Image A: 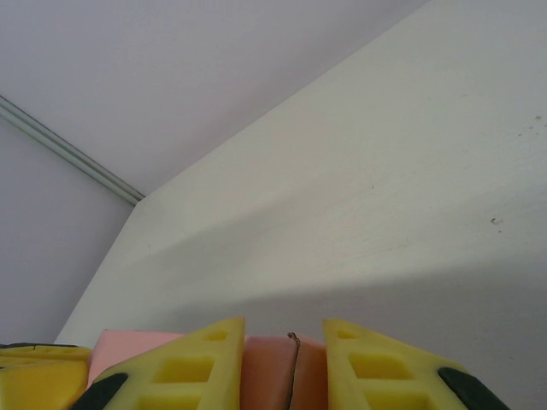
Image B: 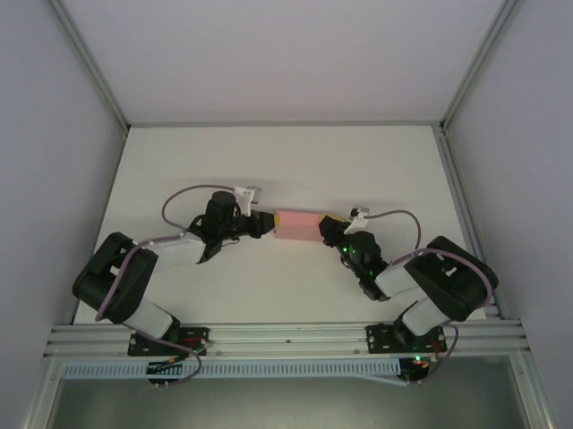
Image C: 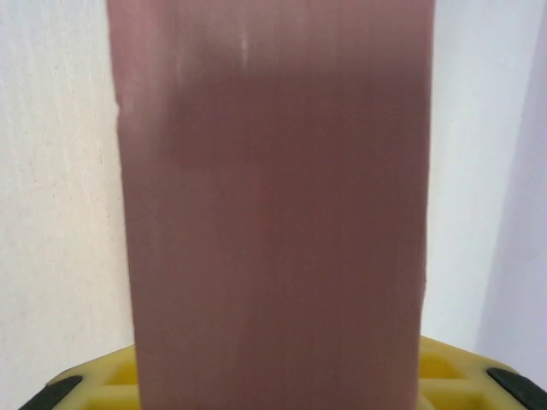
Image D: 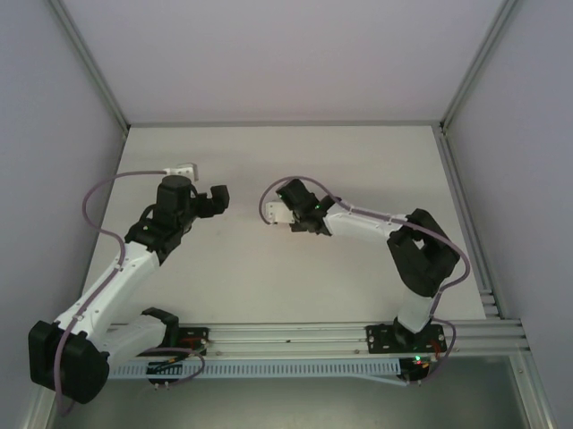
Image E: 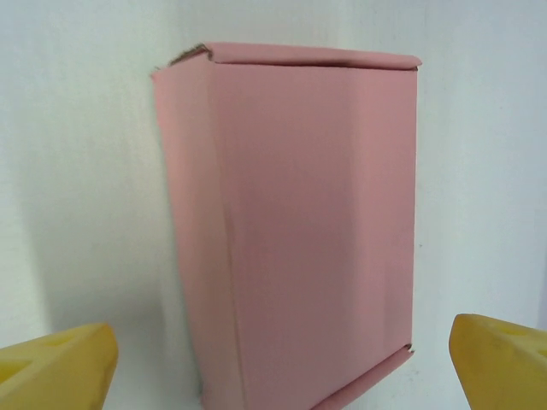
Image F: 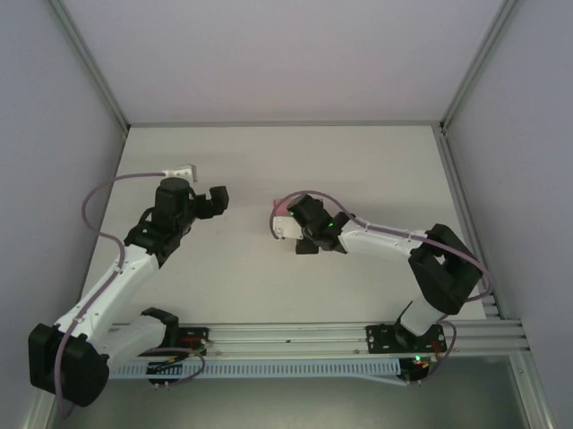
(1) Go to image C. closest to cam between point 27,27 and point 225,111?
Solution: point 225,111
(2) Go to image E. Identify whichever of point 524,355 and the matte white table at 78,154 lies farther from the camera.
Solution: matte white table at 78,154
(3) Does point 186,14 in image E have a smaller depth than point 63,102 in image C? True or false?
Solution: false
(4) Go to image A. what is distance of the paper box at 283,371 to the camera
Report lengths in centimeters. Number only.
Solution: 8.2
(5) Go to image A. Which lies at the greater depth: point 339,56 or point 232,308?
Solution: point 339,56
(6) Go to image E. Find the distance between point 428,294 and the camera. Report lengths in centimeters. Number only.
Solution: 25.9
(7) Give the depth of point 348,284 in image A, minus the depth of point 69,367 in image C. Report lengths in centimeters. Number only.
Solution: 9.1
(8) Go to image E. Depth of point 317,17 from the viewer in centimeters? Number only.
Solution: 16.0
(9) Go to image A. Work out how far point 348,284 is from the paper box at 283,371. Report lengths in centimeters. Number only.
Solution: 14.3
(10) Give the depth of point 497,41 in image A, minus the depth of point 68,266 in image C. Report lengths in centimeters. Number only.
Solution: 14.0
